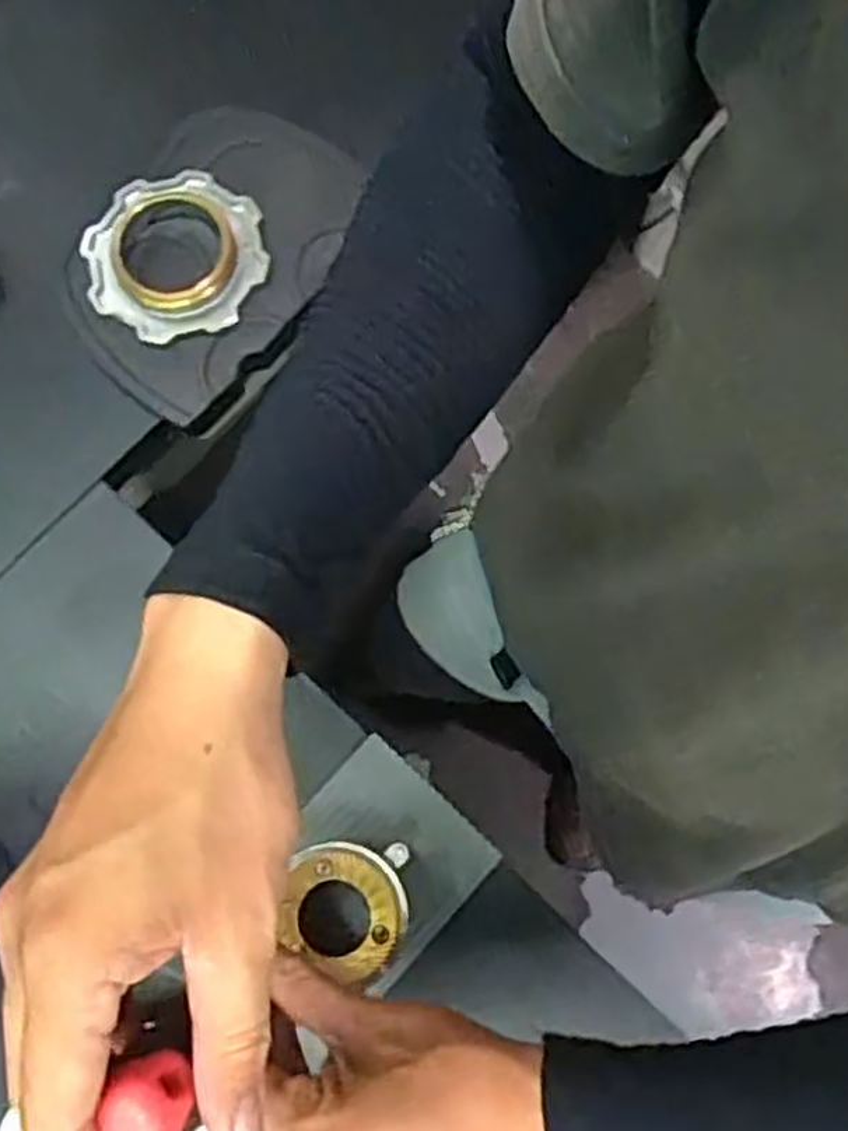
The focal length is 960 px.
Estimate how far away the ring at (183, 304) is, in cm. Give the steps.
Edge pixels: (78, 254), (271, 256)
Physical size ≈ 12.0 cm
Size in pixels = √((271 − 78)² + (256 − 254)²) = 193 px
Depth = focal length × physical size / size in pixels = 960 × 12.0 / 193 = 59.7 cm
